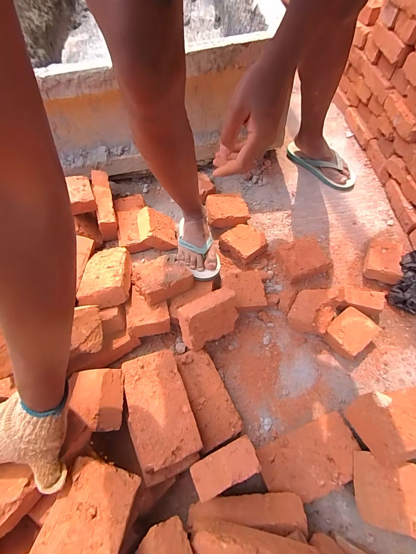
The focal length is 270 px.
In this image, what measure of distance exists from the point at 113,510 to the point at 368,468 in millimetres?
420

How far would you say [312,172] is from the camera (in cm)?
95.6

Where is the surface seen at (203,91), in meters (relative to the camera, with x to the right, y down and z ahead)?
(-0.013, -0.535, 0.774)

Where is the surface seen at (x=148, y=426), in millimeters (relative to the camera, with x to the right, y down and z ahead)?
(-103, 260, 467)

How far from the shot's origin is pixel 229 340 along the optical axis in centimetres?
69.6

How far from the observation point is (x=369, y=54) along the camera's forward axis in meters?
0.879

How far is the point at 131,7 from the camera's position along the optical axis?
12.31 inches

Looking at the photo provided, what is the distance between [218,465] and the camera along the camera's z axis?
39.7 cm

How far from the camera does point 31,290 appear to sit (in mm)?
255

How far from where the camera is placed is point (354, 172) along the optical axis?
931 millimetres

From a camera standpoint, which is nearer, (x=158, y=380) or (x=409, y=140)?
(x=158, y=380)

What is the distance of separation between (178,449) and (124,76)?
57.2 centimetres

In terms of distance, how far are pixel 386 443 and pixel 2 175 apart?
0.623 meters

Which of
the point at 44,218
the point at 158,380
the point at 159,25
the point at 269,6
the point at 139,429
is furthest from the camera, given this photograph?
the point at 269,6

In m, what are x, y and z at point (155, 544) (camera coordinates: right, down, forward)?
(-0.070, 0.357, 0.357)

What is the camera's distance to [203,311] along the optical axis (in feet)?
1.938

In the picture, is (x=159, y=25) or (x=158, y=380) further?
(x=158, y=380)

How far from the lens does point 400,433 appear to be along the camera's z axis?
1.508 ft

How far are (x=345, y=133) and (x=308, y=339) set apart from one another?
848 mm

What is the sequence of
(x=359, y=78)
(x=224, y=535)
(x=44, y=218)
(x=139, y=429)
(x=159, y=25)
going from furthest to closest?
(x=359, y=78) → (x=139, y=429) → (x=224, y=535) → (x=159, y=25) → (x=44, y=218)

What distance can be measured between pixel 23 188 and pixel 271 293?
61.3 centimetres

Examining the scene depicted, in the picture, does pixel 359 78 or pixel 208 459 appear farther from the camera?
pixel 359 78

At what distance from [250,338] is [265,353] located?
0.176ft
